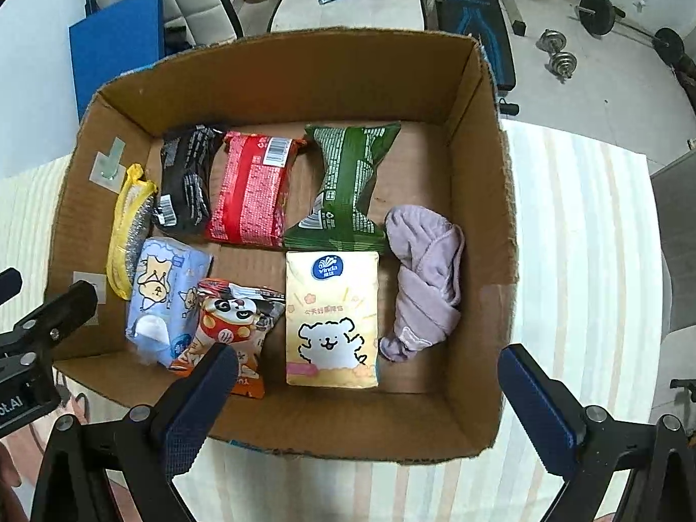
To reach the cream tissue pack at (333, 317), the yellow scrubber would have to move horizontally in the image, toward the right.
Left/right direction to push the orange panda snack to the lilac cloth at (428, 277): right.
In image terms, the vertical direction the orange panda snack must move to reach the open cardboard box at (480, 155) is up.
